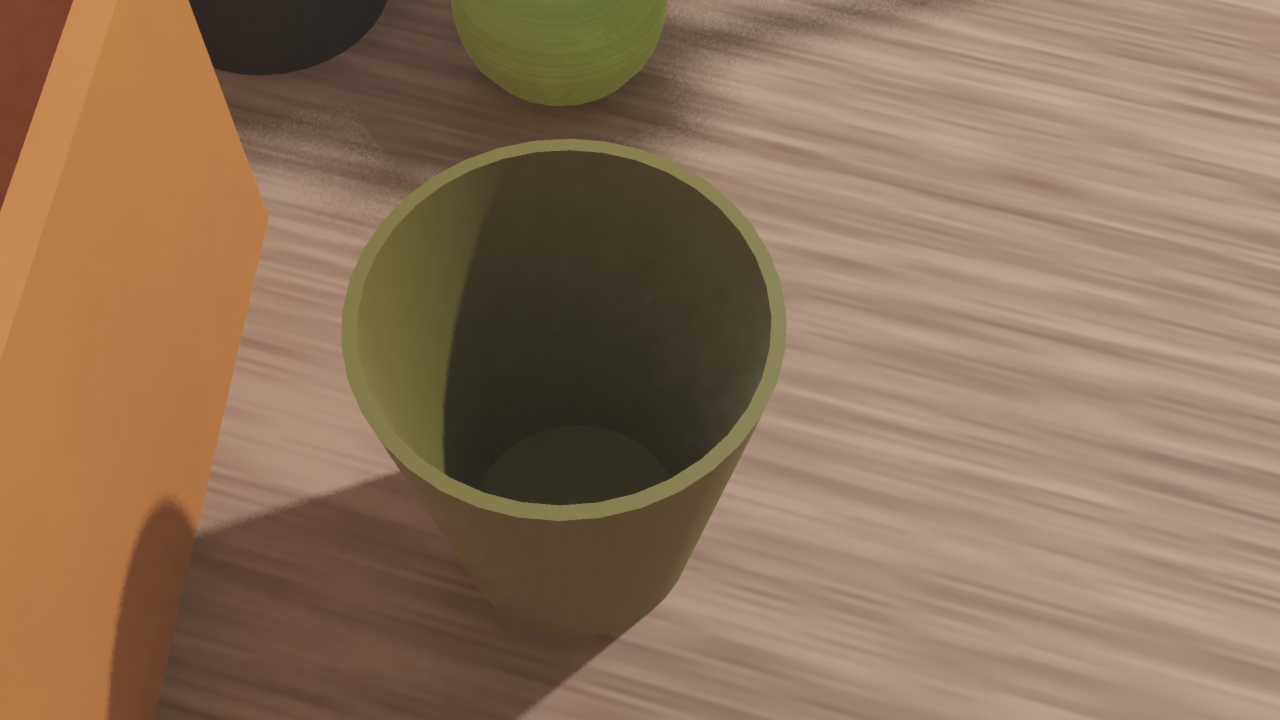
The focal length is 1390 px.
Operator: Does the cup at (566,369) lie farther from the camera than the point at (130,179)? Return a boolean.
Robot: True
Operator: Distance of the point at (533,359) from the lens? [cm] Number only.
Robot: 34
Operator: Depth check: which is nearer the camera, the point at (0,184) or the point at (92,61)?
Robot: point at (92,61)
